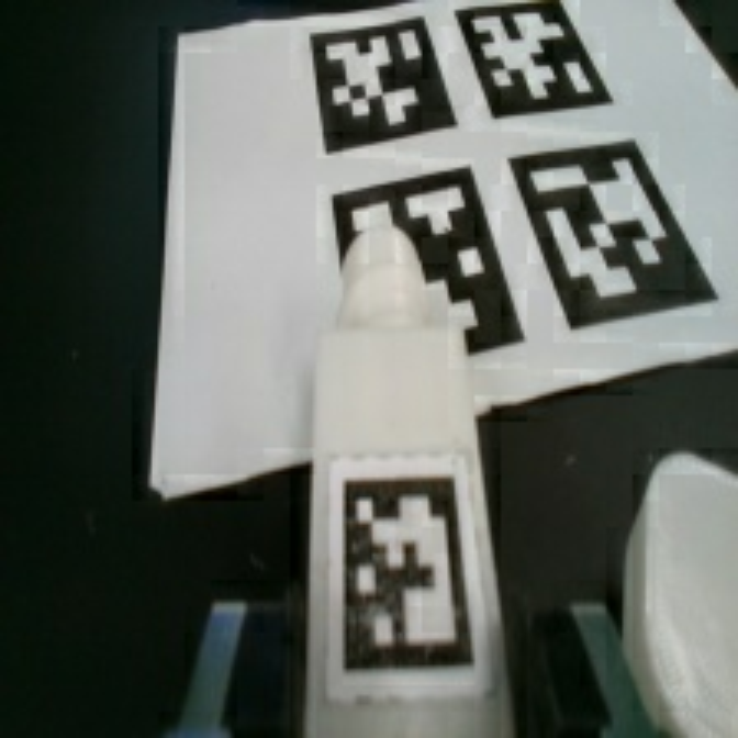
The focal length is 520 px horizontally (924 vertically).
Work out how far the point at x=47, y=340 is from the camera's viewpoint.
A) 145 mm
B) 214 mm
A)
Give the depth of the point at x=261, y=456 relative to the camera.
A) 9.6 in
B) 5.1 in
B)
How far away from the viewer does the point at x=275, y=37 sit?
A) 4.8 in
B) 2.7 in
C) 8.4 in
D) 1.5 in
C)
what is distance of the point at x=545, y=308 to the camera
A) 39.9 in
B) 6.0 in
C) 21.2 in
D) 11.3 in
B)
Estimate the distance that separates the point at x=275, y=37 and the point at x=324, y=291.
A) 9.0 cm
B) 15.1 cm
A)
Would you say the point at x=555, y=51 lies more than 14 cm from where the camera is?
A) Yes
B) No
A)
